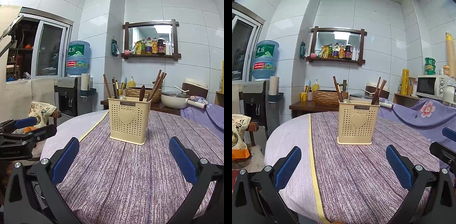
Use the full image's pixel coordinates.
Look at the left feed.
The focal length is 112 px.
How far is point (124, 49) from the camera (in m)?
1.44
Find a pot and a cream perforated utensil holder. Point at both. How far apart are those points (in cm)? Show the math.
Pot: at (175, 98), depth ≈ 86.3 cm
Cream perforated utensil holder: at (129, 120), depth ≈ 37.0 cm
Offset in the image plane ≈ 42.8 cm
Depth offset = 86.3 - 37.0 = 49.3 cm
Straight-line distance = √(offset in the image plane² + depth offset²) = √(42.8² + 49.3²) = 65.3 cm
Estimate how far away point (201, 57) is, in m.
1.04
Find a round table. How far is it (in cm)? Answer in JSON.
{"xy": [124, 178], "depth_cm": 22.0}
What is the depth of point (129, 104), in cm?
35.9
